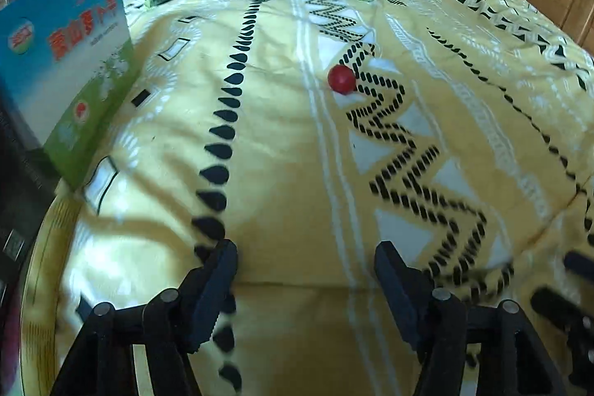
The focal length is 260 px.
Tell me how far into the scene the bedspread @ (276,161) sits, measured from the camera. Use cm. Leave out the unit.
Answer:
15.8
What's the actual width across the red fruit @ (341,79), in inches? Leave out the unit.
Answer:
1.0
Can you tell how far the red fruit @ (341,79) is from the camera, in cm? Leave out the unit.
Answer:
22.0
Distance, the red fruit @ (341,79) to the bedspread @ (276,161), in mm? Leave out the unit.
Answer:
113
